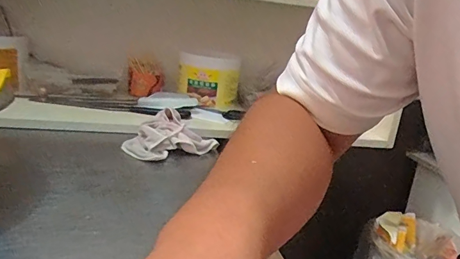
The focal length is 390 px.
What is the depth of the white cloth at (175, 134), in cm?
67.4
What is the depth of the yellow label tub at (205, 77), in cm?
95.3
